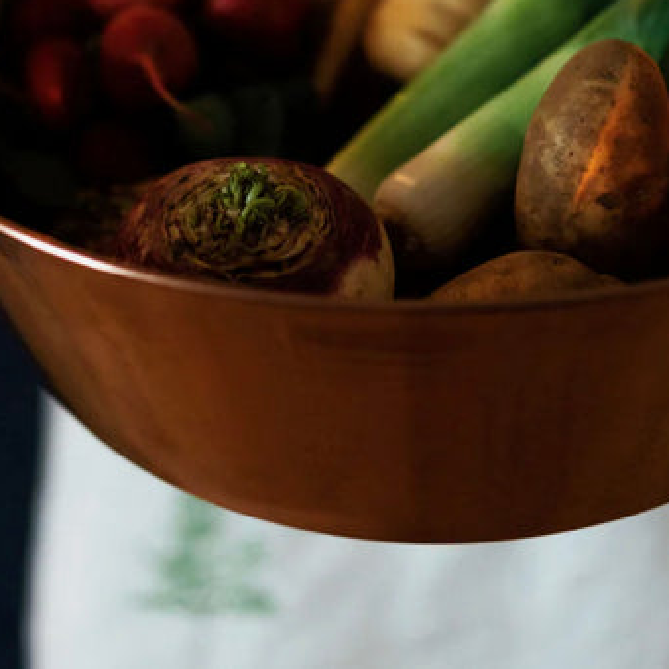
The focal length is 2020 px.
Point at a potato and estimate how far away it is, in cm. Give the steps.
Position in the image: (605, 164)
Edges: (599, 268), (610, 40)
Size in pixels = sqrt((610 - 599)^2 + (268 - 40)^2) = 228 px
Actual size: about 7.8 cm
Distance from the camera = focal length * actual size / size in pixels = 2020 * 7.8 / 228 = 69.1 cm
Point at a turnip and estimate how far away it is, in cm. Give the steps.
Position in the image: (260, 229)
Edges: (130, 211), (390, 250)
Size in pixels = sqrt((390 - 130)^2 + (250 - 211)^2) = 263 px
Actual size: about 8.7 cm
Distance from the camera = focal length * actual size / size in pixels = 2020 * 8.7 / 263 = 66.8 cm
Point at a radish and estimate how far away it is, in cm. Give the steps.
Position in the image: (146, 58)
Edges: (144, 107), (148, 4)
Size in pixels = sqrt((148 - 144)^2 + (107 - 4)^2) = 103 px
Actual size: about 4.2 cm
Distance from the camera = focal length * actual size / size in pixels = 2020 * 4.2 / 103 = 82.4 cm
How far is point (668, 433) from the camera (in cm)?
63.7
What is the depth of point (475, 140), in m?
0.76
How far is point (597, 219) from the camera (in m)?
0.68
